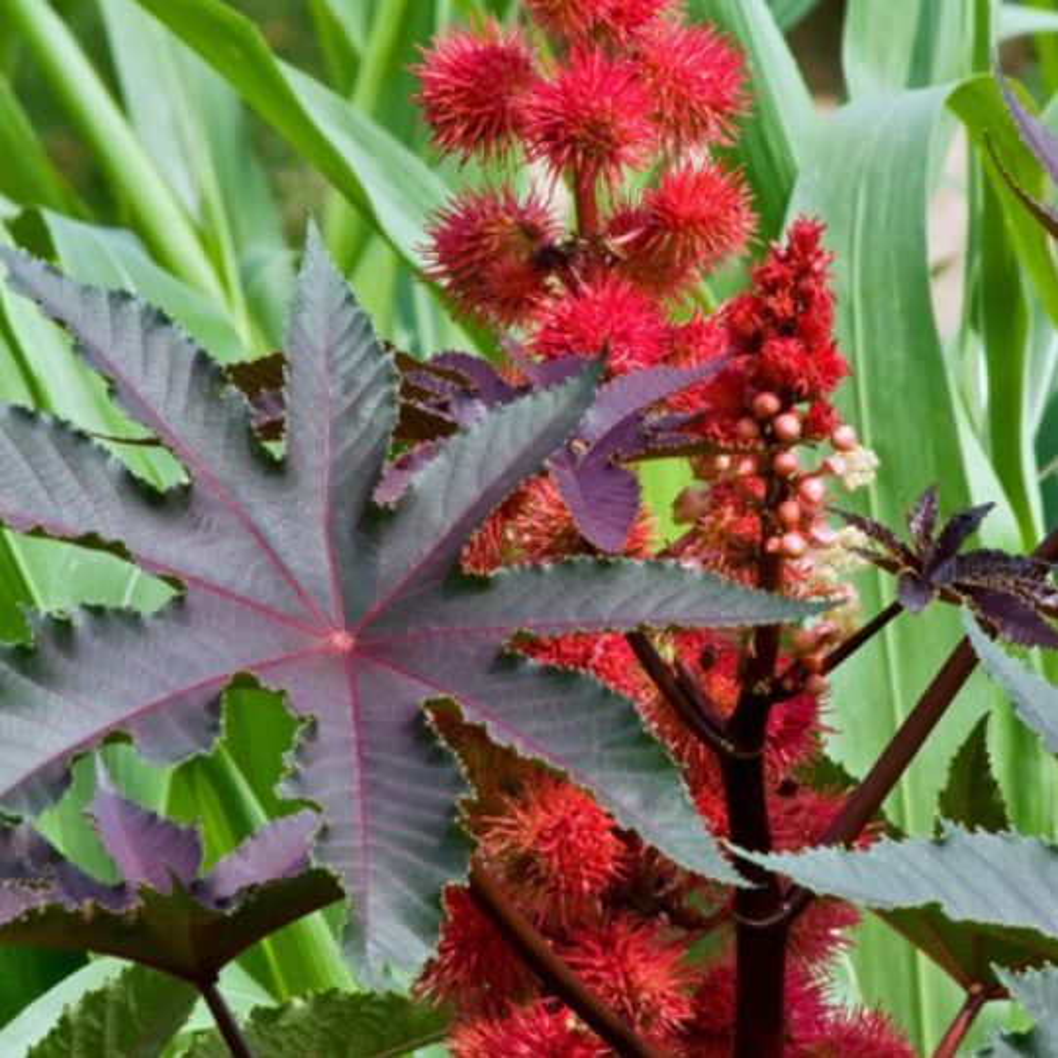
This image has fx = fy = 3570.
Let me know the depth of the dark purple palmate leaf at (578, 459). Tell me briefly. Roughly 0.732 m.
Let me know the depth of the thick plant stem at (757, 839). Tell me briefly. Roughly 0.745 m.
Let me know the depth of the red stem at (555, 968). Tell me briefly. Roughly 0.739 m.
